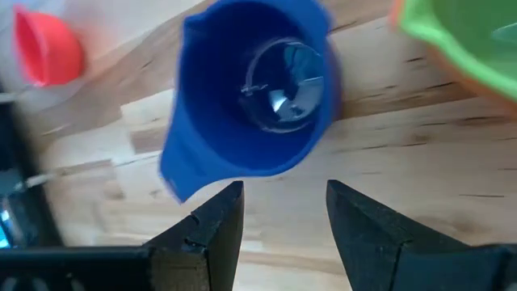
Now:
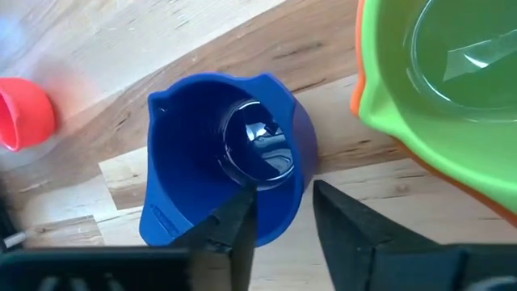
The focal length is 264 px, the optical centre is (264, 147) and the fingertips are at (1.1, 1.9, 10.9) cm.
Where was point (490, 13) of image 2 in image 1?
out of view
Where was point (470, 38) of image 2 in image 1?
out of view
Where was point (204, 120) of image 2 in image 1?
[233, 54]
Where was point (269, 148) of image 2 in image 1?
[295, 88]
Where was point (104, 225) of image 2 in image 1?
[121, 170]
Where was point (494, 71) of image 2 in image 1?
out of view
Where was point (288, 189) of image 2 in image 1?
[306, 131]
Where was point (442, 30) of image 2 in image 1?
out of view
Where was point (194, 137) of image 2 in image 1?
[221, 70]
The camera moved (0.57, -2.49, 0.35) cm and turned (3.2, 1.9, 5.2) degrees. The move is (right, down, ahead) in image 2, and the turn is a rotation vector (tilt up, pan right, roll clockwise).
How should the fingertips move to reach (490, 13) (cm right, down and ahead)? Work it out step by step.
Match in image 1: out of view, so can't triangulate
Estimated depth: about 9.1 cm
Right of the camera = (x - centre x) * depth / focal length = (490 - 264) * 9.1 / 264 = 7.8 cm
Down from the camera = (y - centre y) * depth / focal length = (13 - 147) * 9.1 / 264 = -4.6 cm
From the fingertips = (right, down, depth) - fingertips = (7.8, -4.6, 9.1) - (1.1, 1.9, 10.9) = (6.7, -6.5, -1.8) cm
Is that point where the fingertips would close? no
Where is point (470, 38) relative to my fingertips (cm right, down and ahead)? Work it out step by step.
Match in image 1: out of view, so can't triangulate
Estimated depth: about 9.6 cm
Right of the camera: about 7.6 cm
Down from the camera: about -4.0 cm
From the fingertips = (right, down, depth) - fingertips = (7.6, -4.0, 9.6) - (1.1, 1.9, 10.9) = (6.5, -5.9, -1.3) cm
Is that point where the fingertips would close? no
